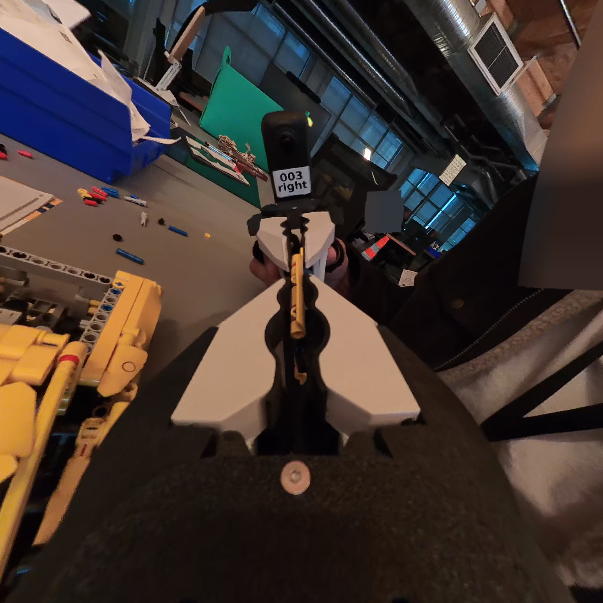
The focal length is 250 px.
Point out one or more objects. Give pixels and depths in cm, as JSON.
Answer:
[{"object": "grey tabletop", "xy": [202, 274], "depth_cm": 30.5}, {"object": "metal duct", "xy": [472, 70], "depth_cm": 290.2}]

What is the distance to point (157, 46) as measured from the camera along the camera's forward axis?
2.213m

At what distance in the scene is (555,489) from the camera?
7.40 inches

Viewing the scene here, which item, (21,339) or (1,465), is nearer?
(1,465)

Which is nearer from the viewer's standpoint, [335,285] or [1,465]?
[1,465]

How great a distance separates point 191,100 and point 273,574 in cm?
300.8

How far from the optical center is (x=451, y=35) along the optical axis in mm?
2711

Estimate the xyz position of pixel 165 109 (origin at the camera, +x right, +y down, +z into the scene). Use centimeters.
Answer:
(-24.0, -34.0, 44.8)

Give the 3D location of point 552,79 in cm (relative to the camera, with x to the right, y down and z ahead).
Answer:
(315.4, -278.7, 317.7)

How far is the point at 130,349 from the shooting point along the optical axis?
0.135 meters

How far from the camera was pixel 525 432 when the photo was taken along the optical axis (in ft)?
0.686

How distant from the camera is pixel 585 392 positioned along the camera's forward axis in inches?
7.71

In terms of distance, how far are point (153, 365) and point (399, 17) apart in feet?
17.884

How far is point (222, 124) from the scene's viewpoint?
109.8 cm

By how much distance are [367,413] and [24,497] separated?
0.099 meters

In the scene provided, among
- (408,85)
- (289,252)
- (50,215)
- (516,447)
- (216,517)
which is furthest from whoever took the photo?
(408,85)

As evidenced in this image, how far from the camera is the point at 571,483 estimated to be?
0.183 metres

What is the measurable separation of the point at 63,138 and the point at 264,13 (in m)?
7.242
